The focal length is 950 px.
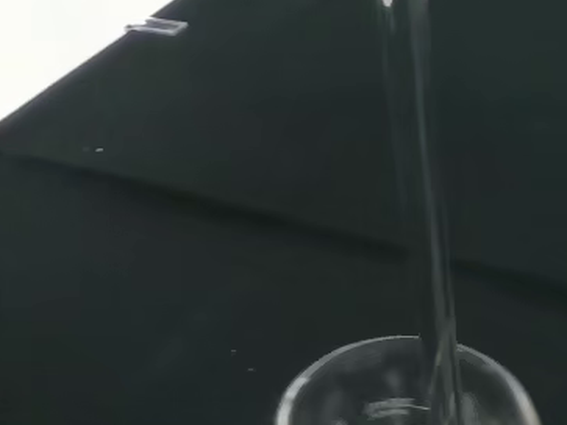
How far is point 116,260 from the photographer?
19.47 inches

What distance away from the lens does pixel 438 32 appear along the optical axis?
66.3 cm

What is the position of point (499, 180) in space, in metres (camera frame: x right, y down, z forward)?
(0.113, -0.017, 0.512)

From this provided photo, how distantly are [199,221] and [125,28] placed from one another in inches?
10.85

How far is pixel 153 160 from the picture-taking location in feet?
1.882

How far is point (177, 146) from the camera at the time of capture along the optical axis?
1.915 feet

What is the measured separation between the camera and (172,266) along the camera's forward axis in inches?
19.10

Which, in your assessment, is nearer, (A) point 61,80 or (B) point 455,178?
(B) point 455,178

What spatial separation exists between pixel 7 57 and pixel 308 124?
2.175 metres

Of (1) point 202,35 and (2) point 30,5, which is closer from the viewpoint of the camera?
(1) point 202,35

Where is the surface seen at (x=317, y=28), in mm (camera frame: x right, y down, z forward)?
(24, -131, 693)

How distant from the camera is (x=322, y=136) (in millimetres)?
571

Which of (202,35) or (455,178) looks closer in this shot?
(455,178)

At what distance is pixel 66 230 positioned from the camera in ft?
1.716

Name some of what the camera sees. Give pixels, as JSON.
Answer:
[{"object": "rod", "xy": [428, 266]}]

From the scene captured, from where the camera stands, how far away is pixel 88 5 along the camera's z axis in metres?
2.800

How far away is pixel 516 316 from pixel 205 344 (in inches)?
5.48

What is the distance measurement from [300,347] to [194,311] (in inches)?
2.34
